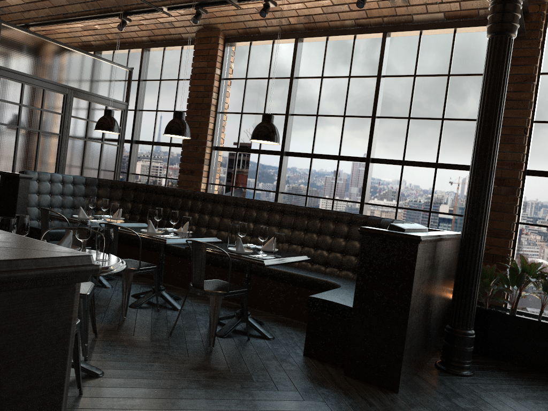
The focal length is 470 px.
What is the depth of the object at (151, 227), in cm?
485.8
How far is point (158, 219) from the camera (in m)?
5.088
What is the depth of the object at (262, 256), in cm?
414.8
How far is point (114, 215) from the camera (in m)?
5.726
